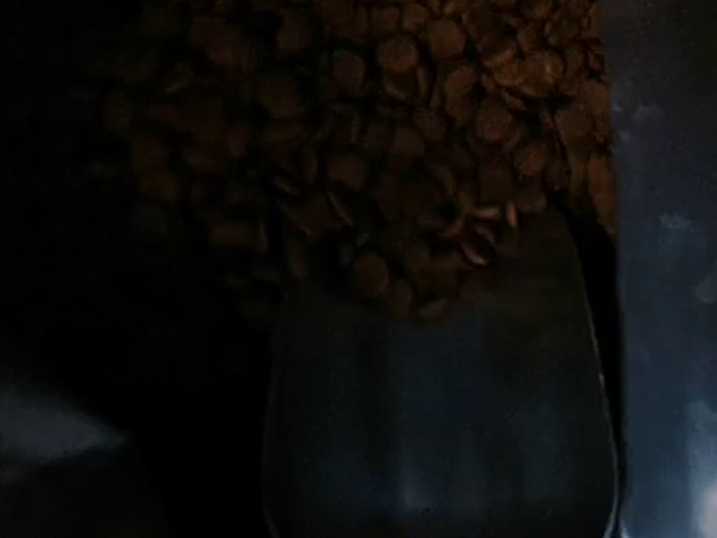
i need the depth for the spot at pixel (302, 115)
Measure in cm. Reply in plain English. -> The range from the camera to the spot at pixel (302, 115) is 13.5 cm.
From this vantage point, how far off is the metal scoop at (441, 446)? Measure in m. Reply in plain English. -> The distance from the camera to the metal scoop at (441, 446) is 0.114 m.
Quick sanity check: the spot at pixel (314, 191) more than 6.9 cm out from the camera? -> yes
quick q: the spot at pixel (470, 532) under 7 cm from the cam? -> no
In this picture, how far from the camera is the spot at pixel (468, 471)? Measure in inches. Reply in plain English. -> From the viewpoint of this photo, the spot at pixel (468, 471) is 4.4 in away.
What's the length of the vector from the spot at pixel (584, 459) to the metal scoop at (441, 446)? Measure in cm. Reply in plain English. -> The spot at pixel (584, 459) and the metal scoop at (441, 446) are 2.4 cm apart.
